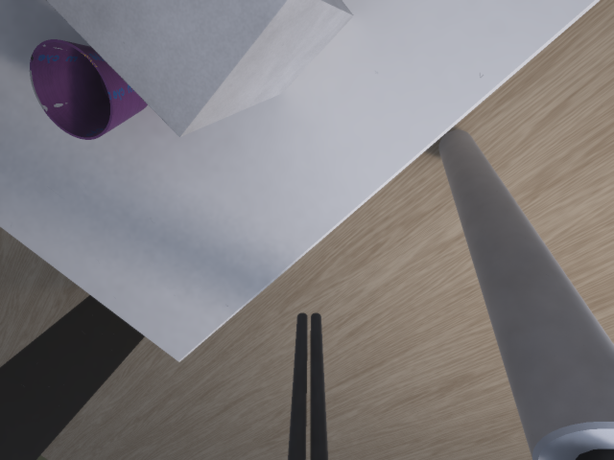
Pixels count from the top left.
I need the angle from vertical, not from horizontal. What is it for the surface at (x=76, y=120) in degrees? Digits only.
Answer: 10
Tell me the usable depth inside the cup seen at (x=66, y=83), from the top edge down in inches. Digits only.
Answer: 1.5
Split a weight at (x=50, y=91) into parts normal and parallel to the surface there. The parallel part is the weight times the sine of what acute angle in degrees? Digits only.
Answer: 80
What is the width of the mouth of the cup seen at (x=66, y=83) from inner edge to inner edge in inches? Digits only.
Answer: 1.8
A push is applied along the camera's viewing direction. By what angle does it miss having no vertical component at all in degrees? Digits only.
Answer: 58
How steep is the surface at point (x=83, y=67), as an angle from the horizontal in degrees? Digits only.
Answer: 79
